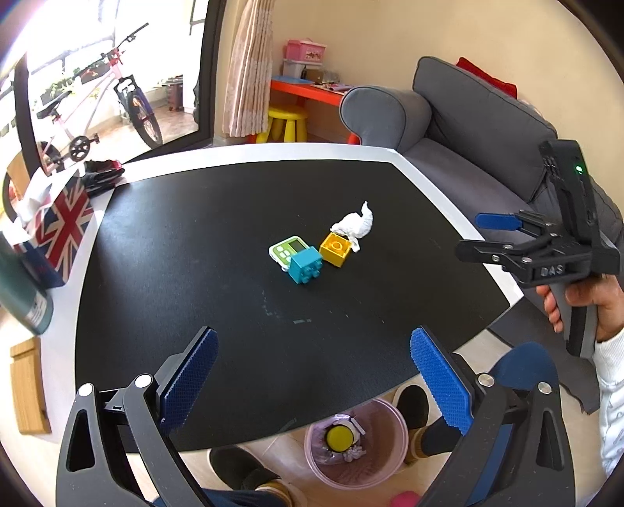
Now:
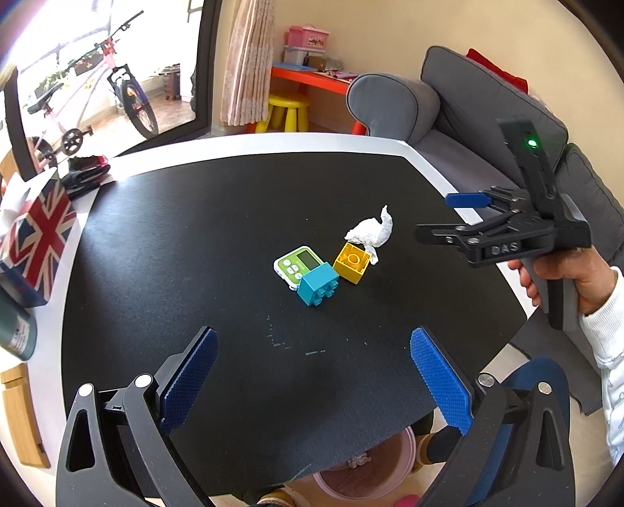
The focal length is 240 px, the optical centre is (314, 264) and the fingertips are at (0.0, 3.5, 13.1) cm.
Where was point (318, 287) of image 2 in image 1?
[304, 265]
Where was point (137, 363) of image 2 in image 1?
[148, 329]
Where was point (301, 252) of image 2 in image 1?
[292, 241]
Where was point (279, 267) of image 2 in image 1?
[274, 252]
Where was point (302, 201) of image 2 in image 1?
[295, 200]
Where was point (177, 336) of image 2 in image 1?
[185, 306]
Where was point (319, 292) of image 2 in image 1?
[306, 269]
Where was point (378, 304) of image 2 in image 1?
[360, 284]
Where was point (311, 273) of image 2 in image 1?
[298, 254]
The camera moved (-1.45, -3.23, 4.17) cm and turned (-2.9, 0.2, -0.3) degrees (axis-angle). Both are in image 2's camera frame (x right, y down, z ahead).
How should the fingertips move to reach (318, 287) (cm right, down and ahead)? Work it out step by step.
Match in image 1: (304, 265)
Lens distortion: small
With the camera's turn undone = (304, 265) rotated by (2.9, -0.2, 0.3) degrees = (303, 253)
Parallax in y = 253 - 287 = -34 px
Pixels from centre = 253 - 264 = -11 px
Depth = (focal length × move down - pixels from centre × move ahead) / parallax = (240 × (-3.23) - (-11) × 4.17) / (-34) = (-775.2 - (-45.87)) / (-34) = -729.33 / (-34) = 21.5 cm
Right of the camera = (x - centre x) × depth / focal length = (318 - 314) × 21.5 / 240 = 0.4 cm
Down from the camera = (y - centre y) × depth / focal length = (287 - 264) × 21.5 / 240 = 2.1 cm
Offset = (right, down, depth) - fingertips = (0.4, 2.1, 21.5) - (0.0, 3.5, 13.1) = (0.4, -1.4, 8.4) cm
If I closed now, would that point be between the fingertips? no
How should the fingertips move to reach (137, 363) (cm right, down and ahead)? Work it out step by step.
Match in image 1: (148, 329)
Lens distortion: too large to triangulate
Estimated depth ≈ 16.0 cm
Right of the camera ≈ -16.1 cm
Down from the camera ≈ 9.0 cm
Offset = (right, down, depth) - fingertips = (-16.1, 9.0, 16.0) - (0.0, 3.5, 13.1) = (-16.1, 5.5, 2.9) cm
If I closed now, would that point be between the fingertips? no
